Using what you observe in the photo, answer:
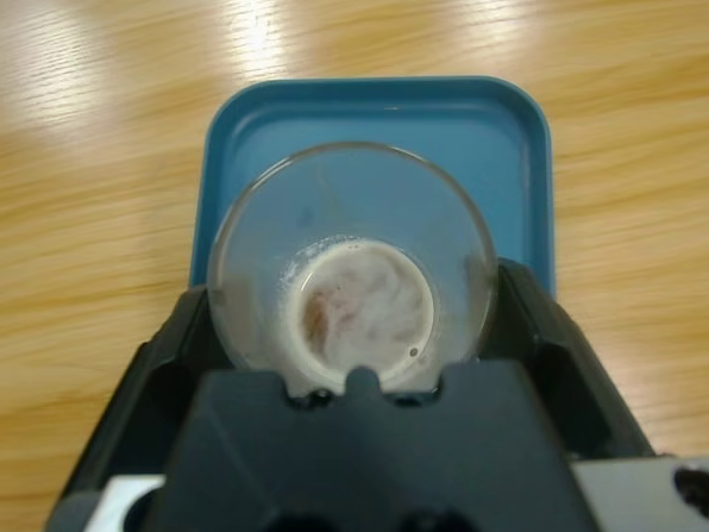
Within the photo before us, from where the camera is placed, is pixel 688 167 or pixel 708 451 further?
pixel 688 167

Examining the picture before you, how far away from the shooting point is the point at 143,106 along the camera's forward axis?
0.22 metres

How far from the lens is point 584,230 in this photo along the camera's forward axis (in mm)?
172

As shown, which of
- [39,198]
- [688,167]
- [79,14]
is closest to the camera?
[688,167]

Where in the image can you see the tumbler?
(352, 251)

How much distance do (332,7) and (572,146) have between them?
0.510ft

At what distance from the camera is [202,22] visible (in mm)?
226

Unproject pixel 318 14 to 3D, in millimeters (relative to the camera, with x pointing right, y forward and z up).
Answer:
(-21, 217, 145)

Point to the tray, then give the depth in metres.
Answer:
(489, 120), 0.187 metres

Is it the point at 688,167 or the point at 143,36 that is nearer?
the point at 688,167

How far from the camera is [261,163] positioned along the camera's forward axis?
197 millimetres

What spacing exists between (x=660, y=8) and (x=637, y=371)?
0.19m

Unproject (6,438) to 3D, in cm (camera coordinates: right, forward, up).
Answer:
(-19.1, 18.0, -9.4)

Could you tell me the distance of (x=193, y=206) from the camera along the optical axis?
0.20m

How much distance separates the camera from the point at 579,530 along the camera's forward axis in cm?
3.7

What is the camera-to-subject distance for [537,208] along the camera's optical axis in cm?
17.2

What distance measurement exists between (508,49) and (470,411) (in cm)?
21.1

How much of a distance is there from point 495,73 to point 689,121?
0.10 m

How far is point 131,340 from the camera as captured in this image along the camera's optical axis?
0.606ft
